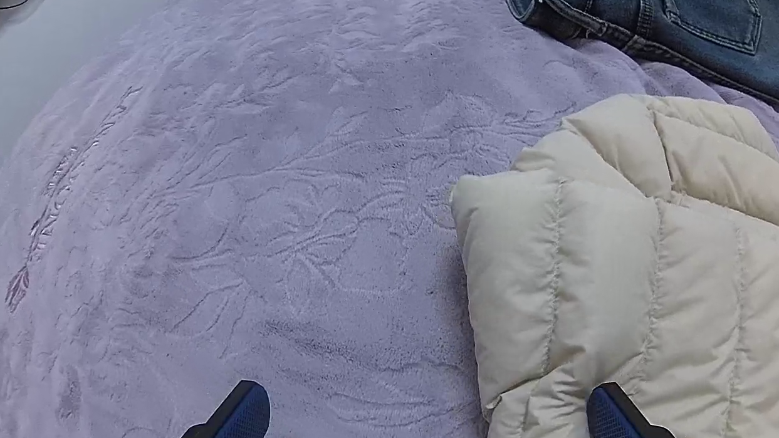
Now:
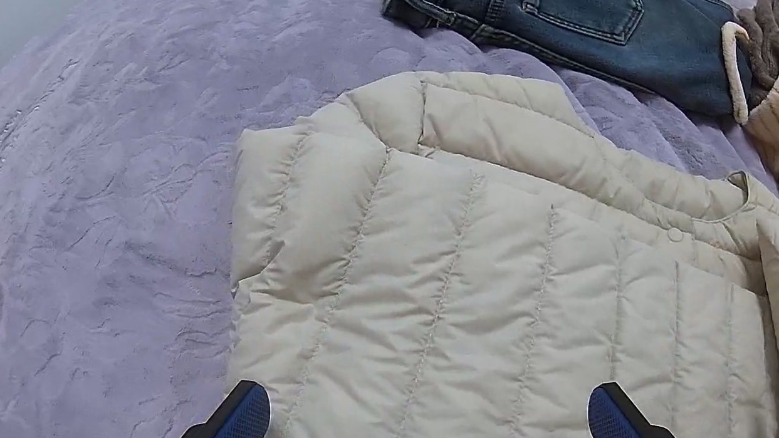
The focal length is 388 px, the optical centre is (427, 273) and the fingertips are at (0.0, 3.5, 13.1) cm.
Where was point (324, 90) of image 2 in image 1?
[506, 112]
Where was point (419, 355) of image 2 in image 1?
out of view
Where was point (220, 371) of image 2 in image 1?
out of view
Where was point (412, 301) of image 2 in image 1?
[715, 392]
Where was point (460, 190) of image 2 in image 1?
[732, 249]
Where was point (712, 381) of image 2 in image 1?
out of view
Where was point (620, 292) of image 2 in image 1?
out of view
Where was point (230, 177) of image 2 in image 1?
[416, 228]
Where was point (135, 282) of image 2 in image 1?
[292, 378]
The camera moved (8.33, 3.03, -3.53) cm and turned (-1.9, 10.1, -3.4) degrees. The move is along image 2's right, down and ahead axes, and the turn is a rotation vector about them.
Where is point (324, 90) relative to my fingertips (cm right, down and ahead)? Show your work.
In image 1: (506, 112)
Lens distortion: too large to triangulate
Depth by eye ≈ 24.2 cm
Right of the camera ≈ -7.2 cm
Down from the camera ≈ -12.8 cm
Offset = (right, down, depth) − fingertips = (-7.2, -12.8, 24.2) − (0.0, 3.5, 13.1) = (-7.2, -16.3, 11.1) cm
If I closed now, would that point be between the fingertips? no
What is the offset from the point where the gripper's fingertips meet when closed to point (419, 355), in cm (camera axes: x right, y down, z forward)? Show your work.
In image 1: out of view, so can't triangulate
Depth by eye ≈ 14.2 cm
Right of the camera = (x − centre x) × depth / focal length = (419 − 427) × 14.2 / 388 = -0.3 cm
Down from the camera = (y − centre y) × depth / focal length = (355 − 273) × 14.2 / 388 = 3.0 cm
Offset = (right, down, depth) − fingertips = (-0.3, 3.0, 14.2) − (0.0, 3.5, 13.1) = (-0.3, -0.5, 1.1) cm
If I closed now, would that point be between the fingertips? maybe
